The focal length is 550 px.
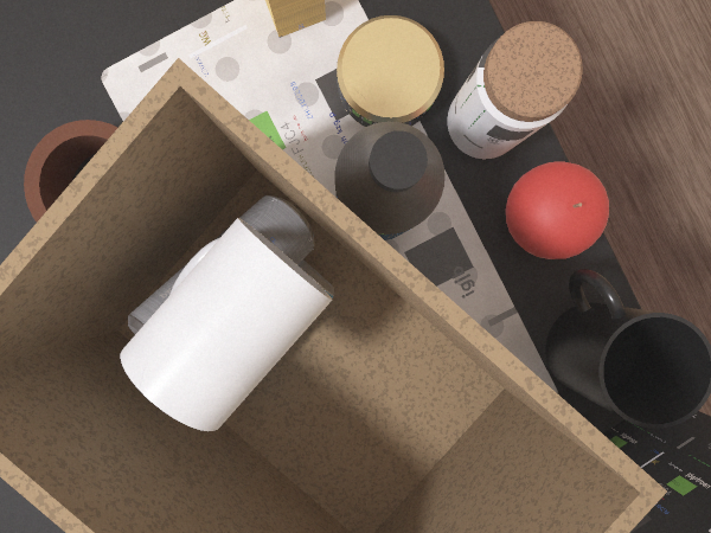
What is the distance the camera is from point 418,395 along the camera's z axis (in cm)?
46.8

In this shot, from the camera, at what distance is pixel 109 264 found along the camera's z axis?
0.335 metres

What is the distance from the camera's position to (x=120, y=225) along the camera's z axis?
305 mm

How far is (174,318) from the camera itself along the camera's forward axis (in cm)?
26.7

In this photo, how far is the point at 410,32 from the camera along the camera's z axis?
1.429 feet

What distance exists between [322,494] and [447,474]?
0.111 metres

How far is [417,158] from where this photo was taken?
0.286 meters

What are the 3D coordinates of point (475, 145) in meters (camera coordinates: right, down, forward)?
(0.094, -0.094, 0.432)

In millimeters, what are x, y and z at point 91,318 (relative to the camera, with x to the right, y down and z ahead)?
(-186, 36, 380)

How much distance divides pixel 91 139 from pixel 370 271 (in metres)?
0.246

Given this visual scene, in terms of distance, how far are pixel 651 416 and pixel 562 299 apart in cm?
11.9

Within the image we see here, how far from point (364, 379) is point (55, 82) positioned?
365 mm

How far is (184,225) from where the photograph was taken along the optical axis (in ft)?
1.330

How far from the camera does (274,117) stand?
0.468m

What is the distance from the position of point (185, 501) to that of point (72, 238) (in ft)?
0.555

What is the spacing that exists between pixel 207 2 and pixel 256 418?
1.168 feet

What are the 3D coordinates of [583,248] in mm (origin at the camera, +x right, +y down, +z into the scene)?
(174, -14, 420)

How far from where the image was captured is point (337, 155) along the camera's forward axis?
1.541 ft
